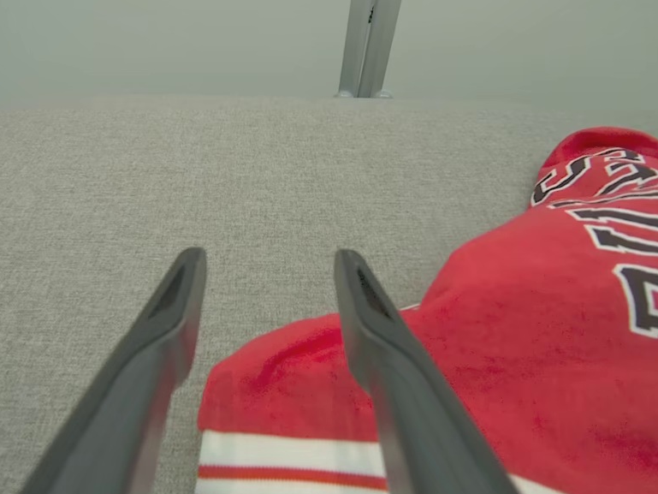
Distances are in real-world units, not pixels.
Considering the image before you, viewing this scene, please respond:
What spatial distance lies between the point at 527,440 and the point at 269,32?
62.8 centimetres

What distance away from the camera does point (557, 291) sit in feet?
0.520

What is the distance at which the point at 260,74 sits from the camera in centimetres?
65.6

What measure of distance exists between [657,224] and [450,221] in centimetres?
8.9

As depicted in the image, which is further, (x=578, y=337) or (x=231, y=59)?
(x=231, y=59)

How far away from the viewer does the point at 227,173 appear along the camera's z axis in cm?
25.8

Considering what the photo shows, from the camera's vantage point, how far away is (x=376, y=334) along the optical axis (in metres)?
0.085

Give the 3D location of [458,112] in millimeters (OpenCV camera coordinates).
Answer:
(107, -113, 370)

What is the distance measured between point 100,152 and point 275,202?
0.439ft

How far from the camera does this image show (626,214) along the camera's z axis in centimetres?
18.5

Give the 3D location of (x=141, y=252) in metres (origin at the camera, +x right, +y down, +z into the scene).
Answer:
(-0.095, 0.003, 0.202)

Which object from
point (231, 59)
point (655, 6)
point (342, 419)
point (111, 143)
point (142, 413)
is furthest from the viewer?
point (655, 6)

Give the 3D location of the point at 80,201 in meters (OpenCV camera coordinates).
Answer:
(-0.146, -0.027, 0.226)

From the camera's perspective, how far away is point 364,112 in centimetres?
35.4

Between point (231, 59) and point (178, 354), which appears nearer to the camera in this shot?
point (178, 354)

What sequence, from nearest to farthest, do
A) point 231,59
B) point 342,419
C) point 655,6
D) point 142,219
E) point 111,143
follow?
point 342,419 < point 142,219 < point 111,143 < point 231,59 < point 655,6

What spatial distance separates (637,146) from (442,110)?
143 mm

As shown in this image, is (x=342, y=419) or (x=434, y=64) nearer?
(x=342, y=419)

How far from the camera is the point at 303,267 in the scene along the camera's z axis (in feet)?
0.681

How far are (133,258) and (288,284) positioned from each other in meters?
0.080

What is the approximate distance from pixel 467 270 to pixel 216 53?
0.597 m

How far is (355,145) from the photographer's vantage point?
0.303 metres

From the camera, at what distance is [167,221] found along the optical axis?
0.219 meters
